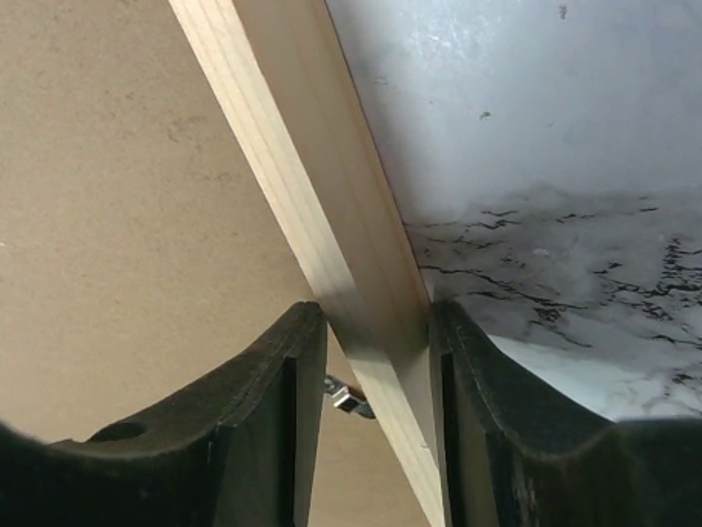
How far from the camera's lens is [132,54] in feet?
0.43

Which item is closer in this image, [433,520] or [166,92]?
[166,92]

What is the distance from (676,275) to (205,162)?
104mm

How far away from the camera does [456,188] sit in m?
0.12

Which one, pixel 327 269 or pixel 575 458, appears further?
pixel 327 269

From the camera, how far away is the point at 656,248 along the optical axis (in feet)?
0.34

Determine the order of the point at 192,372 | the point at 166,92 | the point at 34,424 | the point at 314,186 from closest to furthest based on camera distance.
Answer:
the point at 314,186 → the point at 166,92 → the point at 192,372 → the point at 34,424

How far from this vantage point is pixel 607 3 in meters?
0.08

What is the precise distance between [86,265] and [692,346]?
173 mm

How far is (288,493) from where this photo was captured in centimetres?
9.8

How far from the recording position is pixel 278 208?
0.12m

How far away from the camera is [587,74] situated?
89 mm

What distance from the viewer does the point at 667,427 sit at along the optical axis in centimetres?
3.2

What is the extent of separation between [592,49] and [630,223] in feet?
0.11

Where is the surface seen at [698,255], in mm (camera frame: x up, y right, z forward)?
(1, 60, 99)

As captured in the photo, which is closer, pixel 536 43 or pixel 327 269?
pixel 536 43

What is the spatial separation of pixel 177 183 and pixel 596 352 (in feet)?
0.35

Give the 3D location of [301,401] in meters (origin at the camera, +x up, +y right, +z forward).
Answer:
(-0.024, -0.008, 0.107)

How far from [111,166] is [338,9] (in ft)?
0.27

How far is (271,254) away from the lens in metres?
0.16

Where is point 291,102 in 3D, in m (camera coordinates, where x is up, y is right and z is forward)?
(0.029, -0.010, 0.107)

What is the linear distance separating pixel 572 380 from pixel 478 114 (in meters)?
0.07

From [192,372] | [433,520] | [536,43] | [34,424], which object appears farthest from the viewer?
[34,424]
